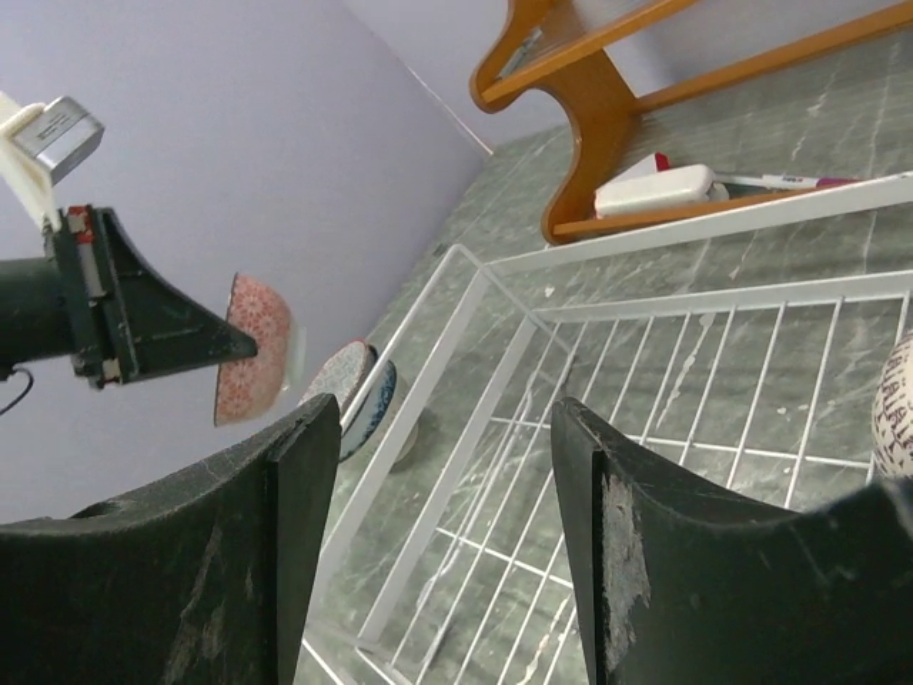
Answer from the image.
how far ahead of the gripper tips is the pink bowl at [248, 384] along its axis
13.6 cm
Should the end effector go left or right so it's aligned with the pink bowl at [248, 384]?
left
